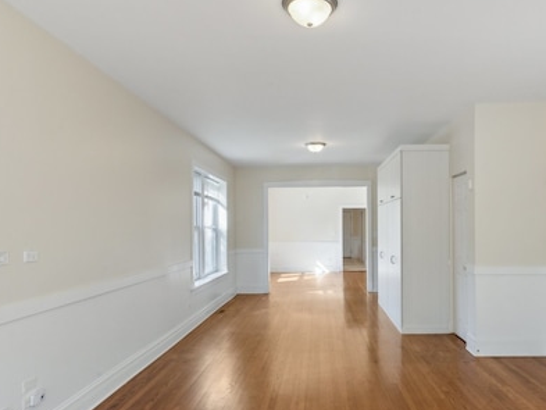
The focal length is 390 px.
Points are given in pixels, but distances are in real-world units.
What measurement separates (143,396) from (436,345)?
308 centimetres

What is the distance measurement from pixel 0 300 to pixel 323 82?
2727mm

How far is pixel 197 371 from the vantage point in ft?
12.1

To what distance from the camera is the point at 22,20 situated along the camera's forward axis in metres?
2.52

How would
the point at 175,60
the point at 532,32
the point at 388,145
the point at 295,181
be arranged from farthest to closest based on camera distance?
the point at 295,181 → the point at 388,145 → the point at 175,60 → the point at 532,32

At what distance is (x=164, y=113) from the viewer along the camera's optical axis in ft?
14.6

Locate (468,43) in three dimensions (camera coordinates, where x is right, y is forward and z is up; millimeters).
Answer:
(1367, 2630, 1114)

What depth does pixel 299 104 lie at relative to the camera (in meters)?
4.03

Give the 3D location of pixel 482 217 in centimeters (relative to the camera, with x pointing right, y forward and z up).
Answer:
(219, 383, -13)

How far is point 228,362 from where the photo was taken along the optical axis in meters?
3.91

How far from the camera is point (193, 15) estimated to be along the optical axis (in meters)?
2.43

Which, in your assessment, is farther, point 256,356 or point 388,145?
point 388,145

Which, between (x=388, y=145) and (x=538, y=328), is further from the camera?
(x=388, y=145)

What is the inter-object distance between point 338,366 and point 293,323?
184cm

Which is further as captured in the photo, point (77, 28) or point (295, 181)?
point (295, 181)

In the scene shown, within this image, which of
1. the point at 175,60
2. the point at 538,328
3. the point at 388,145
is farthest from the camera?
the point at 388,145

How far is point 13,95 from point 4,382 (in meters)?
1.61

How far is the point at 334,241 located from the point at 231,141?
23.4ft

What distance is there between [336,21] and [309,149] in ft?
12.2

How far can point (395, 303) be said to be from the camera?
16.7 feet

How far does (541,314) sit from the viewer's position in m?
3.72

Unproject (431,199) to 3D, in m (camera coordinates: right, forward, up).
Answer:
(2.03, 4.78, 0.07)

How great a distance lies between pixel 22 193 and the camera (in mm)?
2454
